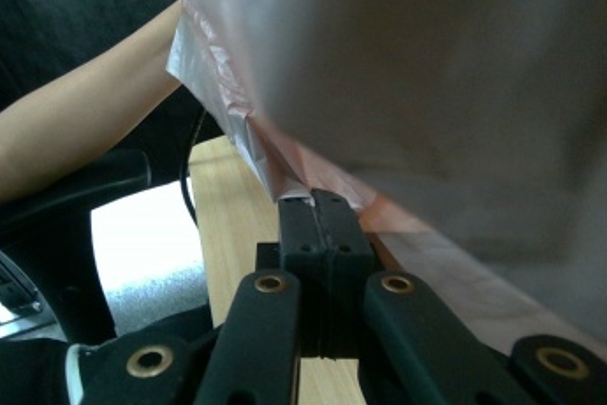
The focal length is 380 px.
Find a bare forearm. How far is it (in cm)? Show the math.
Pixel: (58, 127)
Edge pixels: (59, 79), (101, 154)
Span in pixels = √((101 − 59)² + (154 − 79)²) = 86 px
Real span ≈ 8.1 cm
Distance from the camera = focal length × real span / span in pixels = 380 × 8.1 / 86 = 35.8 cm
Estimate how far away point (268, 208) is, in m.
0.413
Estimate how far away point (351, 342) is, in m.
0.085
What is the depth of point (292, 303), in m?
0.066
